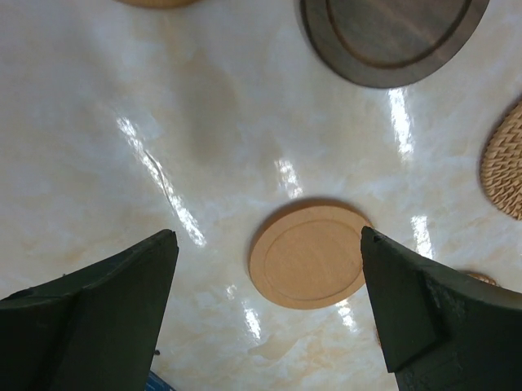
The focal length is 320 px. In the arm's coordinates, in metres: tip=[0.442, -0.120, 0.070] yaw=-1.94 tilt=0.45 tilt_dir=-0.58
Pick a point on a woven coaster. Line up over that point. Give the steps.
Woven coaster: pixel (501, 167)
Spot straight below the gripper: (260, 193)
Error right in the picture ≈ 0.151 m
Error up in the picture ≈ 0.012 m
Picture right, in the arm's axes = (cos(yaw), sin(yaw)) = (cos(-1.94), sin(-1.94)) = (-0.361, -0.933)
Picture up, in the arm's axes = (-sin(yaw), cos(yaw)) = (0.933, -0.361)
Move = error right × picture right + error up × picture up = 0.151 × (-0.361, -0.933) + 0.012 × (0.933, -0.361) = (-0.043, -0.145) m
Target = tip + move = (0.442, -0.120) + (-0.043, -0.145) = (0.399, -0.265) m
Length of the move = √((-0.043)² + (-0.145)²) = 0.151 m
Lined up before moving (within 0.02 m)? 0.151 ≥ 0.02, so no
